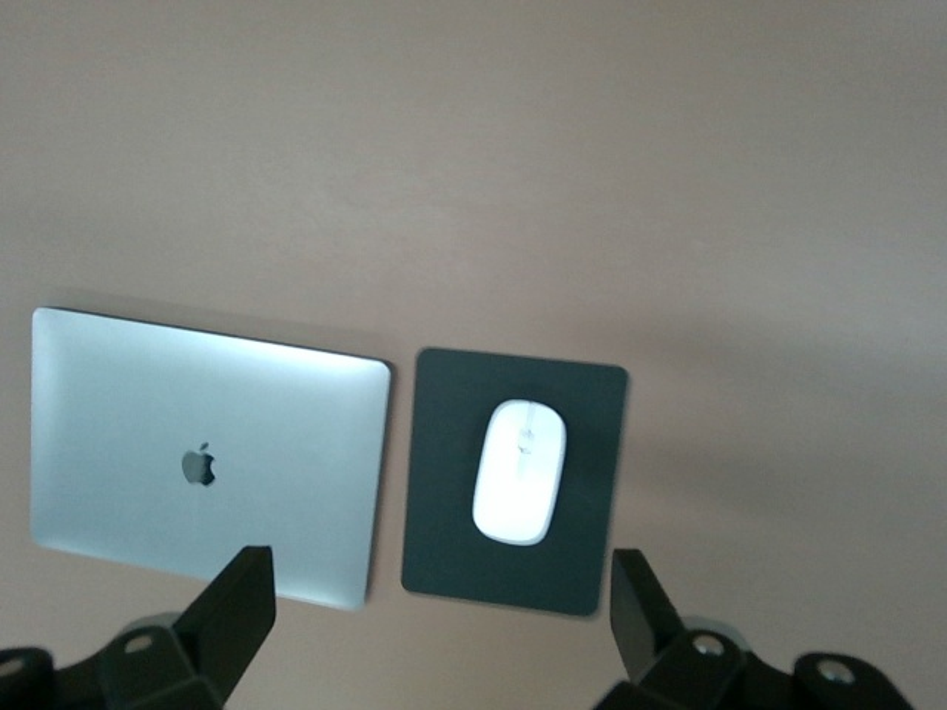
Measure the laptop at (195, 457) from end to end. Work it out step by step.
Real size ≈ 30.2 cm
Opposite edges: (31, 430), (378, 487)
Apparent size = √((378 − 31)² + (487 − 430)²) = 352 px
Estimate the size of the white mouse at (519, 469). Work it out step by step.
Real size ≈ 11.0 cm
Opposite edges: (507, 541), (532, 403)
Apparent size = √((532 − 507)² + (541 − 403)²) = 140 px
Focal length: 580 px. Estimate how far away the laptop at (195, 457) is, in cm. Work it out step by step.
Distance from the camera = focal length × real size / apparent size = 580 × 30.2 / 352 = 49.8 cm
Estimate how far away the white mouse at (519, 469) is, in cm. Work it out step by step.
Distance from the camera = focal length × real size / apparent size = 580 × 11.0 / 140 = 45.6 cm
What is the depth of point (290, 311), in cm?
45.1
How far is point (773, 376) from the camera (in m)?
0.425
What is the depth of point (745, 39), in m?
0.395
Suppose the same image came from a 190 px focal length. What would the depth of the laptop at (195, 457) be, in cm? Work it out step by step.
Distance from the camera = focal length × real size / apparent size = 190 × 30.2 / 352 = 16.3 cm
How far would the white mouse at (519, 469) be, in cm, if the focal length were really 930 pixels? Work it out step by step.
Distance from the camera = focal length × real size / apparent size = 930 × 11.0 / 140 = 73.1 cm
